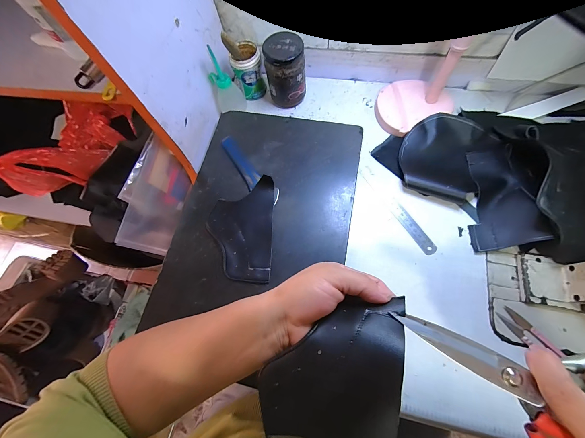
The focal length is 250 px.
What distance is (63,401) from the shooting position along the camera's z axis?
0.636 ft

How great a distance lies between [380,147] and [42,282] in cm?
77.6

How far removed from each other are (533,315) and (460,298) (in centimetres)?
8.4

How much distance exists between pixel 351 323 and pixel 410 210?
24.9cm

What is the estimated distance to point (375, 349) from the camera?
17.9 cm

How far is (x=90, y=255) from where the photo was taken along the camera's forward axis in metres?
0.772

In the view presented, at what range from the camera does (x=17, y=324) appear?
450 mm

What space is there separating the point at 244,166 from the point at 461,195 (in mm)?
325

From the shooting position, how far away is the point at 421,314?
33.0cm

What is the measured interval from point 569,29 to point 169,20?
1.834ft

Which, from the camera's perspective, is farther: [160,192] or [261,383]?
[160,192]

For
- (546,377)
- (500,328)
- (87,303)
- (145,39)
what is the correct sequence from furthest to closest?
(87,303) > (500,328) > (145,39) > (546,377)

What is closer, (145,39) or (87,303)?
(145,39)

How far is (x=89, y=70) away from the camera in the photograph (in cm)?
29.3

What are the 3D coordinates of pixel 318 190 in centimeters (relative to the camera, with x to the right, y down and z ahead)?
(3.9, -4.3, 37.7)

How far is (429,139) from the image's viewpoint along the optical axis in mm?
402

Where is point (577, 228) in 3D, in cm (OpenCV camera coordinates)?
(35.4, 1.2, 30.7)

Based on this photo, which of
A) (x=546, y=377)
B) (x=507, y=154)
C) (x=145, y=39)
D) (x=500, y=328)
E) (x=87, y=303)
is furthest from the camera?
(x=87, y=303)

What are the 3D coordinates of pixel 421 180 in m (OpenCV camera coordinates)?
(0.193, -0.058, 0.370)

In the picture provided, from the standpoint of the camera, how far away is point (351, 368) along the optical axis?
0.180 meters

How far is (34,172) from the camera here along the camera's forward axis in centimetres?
41.9

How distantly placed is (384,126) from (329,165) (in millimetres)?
131

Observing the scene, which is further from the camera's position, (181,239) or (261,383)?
(181,239)
